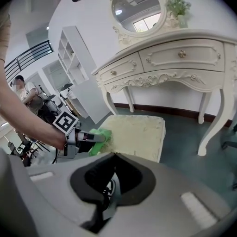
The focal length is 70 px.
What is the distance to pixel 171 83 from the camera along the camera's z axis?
22.94 inches

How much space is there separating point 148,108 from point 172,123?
1.328 ft

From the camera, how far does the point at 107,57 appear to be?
78.5 centimetres

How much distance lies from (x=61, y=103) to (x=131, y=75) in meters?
2.503

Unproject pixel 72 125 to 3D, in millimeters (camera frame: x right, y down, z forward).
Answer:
(-146, 23, 193)

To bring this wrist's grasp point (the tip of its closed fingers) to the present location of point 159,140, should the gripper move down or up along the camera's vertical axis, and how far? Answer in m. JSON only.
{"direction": "down", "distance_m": 0.035}

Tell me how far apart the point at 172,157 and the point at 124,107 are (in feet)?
3.660

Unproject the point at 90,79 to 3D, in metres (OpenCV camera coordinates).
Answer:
(-0.479, -0.685, 1.045)

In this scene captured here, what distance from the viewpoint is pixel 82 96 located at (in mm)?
1040

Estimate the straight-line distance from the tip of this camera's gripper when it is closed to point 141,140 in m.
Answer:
0.189

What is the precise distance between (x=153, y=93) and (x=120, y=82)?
1.796 ft

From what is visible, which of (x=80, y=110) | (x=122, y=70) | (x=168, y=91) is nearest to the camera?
(x=122, y=70)

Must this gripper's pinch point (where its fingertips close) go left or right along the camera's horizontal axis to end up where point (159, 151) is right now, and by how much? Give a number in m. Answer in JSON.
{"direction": "right", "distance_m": 0.161}

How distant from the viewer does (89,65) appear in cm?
96.3

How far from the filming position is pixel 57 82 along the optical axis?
2.996 meters

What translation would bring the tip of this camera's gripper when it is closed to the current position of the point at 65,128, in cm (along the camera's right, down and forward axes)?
(-15.1, -1.8, 7.4)

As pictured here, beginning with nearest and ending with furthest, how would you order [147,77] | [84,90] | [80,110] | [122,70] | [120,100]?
[147,77], [122,70], [84,90], [120,100], [80,110]

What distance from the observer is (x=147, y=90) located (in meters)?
0.834

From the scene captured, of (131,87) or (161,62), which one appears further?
(131,87)

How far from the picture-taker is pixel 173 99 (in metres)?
0.674

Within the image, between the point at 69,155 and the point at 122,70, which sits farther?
the point at 122,70

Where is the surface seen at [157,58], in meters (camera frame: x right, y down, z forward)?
(0.192, -0.282, 0.242)

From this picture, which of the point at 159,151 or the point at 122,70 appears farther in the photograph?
the point at 122,70

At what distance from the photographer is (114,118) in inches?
17.32

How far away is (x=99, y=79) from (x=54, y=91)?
9.350ft

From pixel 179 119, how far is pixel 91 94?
4.470 ft

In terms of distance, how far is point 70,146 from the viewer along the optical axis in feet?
0.611
